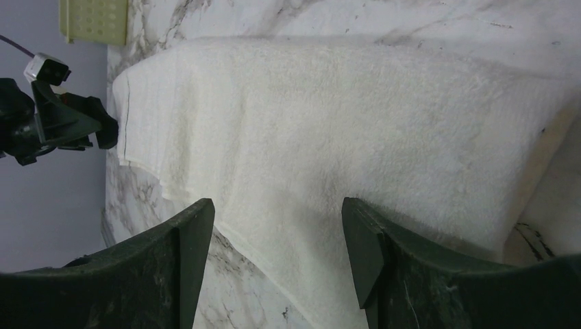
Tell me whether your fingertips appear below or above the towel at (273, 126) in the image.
below

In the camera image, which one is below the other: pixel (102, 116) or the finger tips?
the finger tips

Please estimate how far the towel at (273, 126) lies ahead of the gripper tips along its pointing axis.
approximately 56 millimetres

